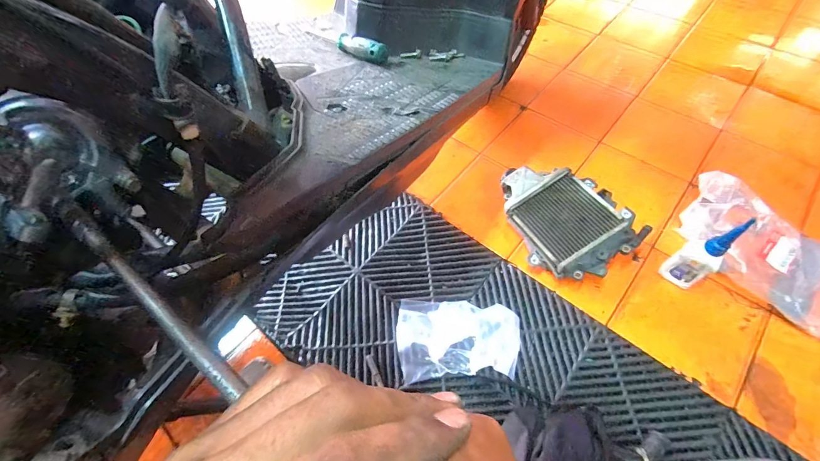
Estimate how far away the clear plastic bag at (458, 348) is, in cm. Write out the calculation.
Endpoints: (395, 342), (520, 342)
True span ≈ 21.0 cm
Span in pixels = 520 − 395 = 125 px
Focal length ≈ 350 px
Distance from the camera = focal length × true span ÷ span in pixels = 350 × 21.0 ÷ 125 = 58.8 cm
